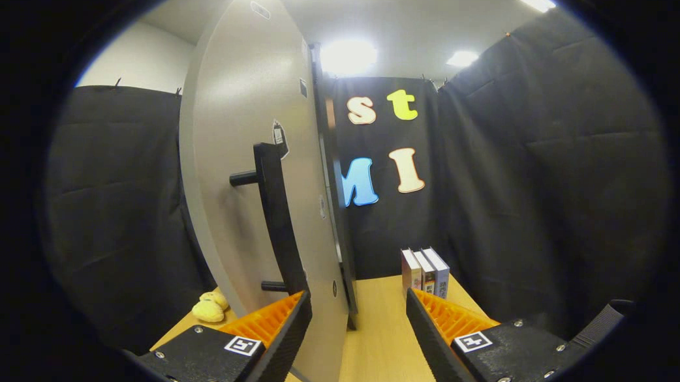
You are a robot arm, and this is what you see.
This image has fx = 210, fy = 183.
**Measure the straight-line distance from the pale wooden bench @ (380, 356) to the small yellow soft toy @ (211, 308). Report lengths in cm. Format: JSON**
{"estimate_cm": 61.7}

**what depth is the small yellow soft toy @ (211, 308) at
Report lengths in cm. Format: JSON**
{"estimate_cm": 56.9}

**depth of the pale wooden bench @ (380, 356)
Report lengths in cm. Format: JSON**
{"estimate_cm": 38.5}

